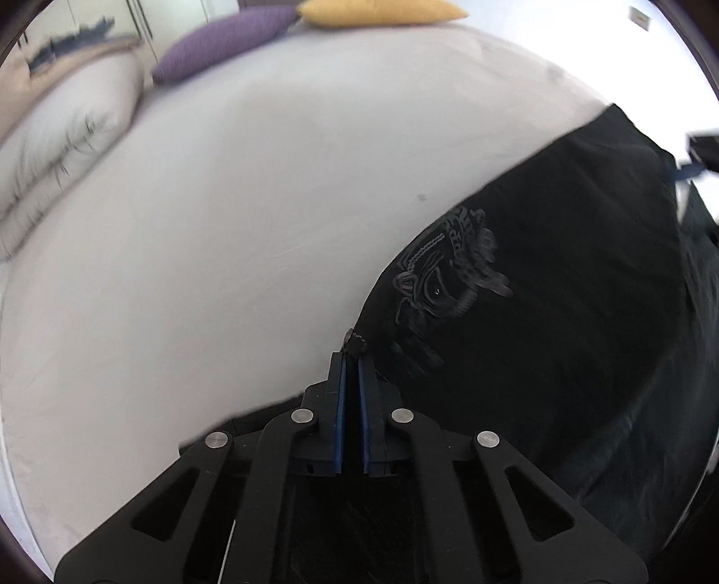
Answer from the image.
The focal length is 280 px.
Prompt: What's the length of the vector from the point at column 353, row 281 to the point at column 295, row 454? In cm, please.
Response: ~12.4 cm

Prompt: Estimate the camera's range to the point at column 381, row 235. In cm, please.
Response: ~19.0 cm

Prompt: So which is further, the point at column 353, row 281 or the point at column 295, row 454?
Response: the point at column 353, row 281

